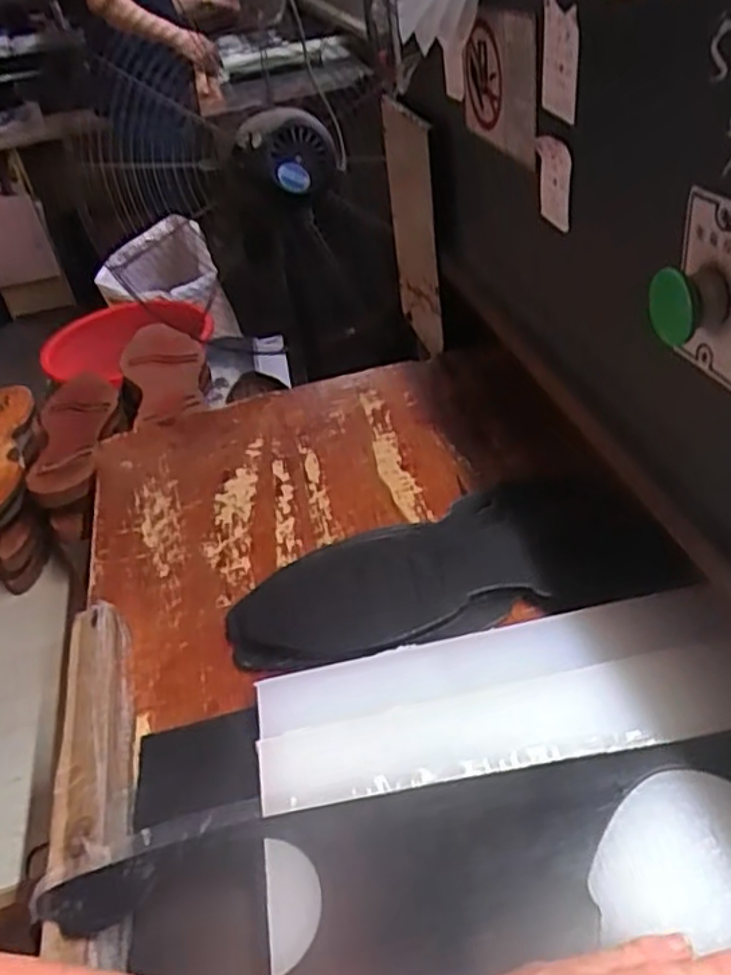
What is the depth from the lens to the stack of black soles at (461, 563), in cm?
57.6
